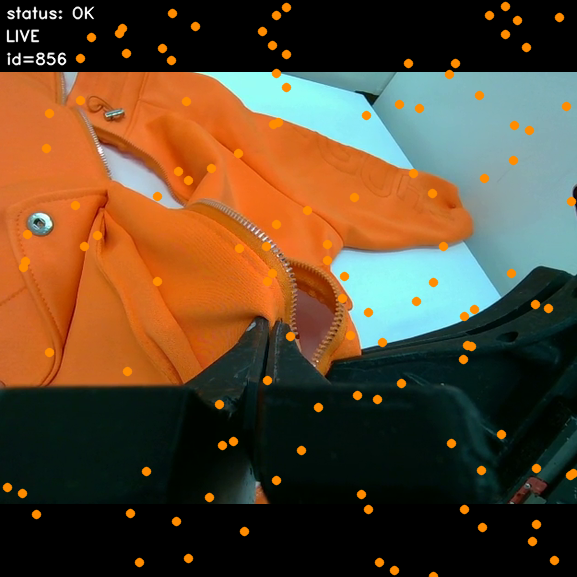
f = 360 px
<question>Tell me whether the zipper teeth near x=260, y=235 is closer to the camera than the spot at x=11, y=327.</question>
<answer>yes</answer>
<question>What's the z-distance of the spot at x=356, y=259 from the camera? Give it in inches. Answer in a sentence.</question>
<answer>The spot at x=356, y=259 sits about 20.0 in away.</answer>
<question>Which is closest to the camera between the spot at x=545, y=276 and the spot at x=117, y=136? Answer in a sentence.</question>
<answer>I'd say the spot at x=545, y=276.</answer>
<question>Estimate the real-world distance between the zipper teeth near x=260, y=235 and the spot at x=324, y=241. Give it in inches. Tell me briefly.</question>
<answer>Looks like 11.6 in.</answer>
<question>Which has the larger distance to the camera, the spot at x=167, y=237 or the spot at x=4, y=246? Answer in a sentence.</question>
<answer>The more distant is the spot at x=4, y=246.</answer>
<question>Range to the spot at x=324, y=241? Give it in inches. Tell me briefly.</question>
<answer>About 17.4 in.</answer>
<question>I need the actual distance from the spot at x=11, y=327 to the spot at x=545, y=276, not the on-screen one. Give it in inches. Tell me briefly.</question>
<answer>About 11.7 in.</answer>
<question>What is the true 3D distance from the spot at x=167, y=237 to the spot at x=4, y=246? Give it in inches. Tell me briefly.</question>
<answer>5.3 in or so.</answer>
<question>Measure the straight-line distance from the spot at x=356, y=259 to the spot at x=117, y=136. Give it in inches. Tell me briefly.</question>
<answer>Estimated: 13.0 in.</answer>
